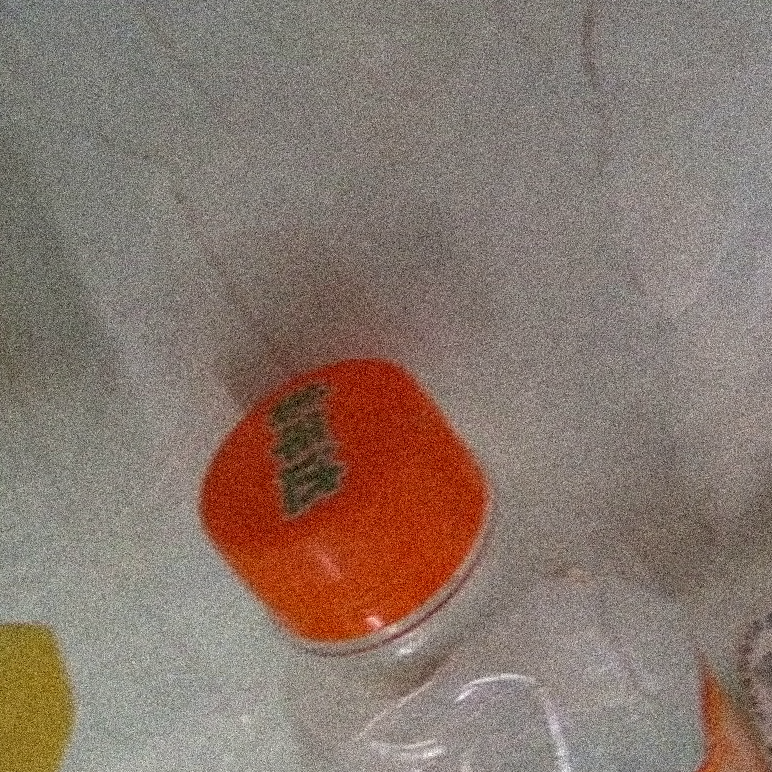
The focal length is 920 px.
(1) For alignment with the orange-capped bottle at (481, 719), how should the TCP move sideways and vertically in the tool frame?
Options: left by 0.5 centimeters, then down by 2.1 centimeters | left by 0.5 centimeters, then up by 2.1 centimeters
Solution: left by 0.5 centimeters, then down by 2.1 centimeters
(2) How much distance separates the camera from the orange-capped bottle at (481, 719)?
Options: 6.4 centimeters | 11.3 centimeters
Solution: 11.3 centimeters
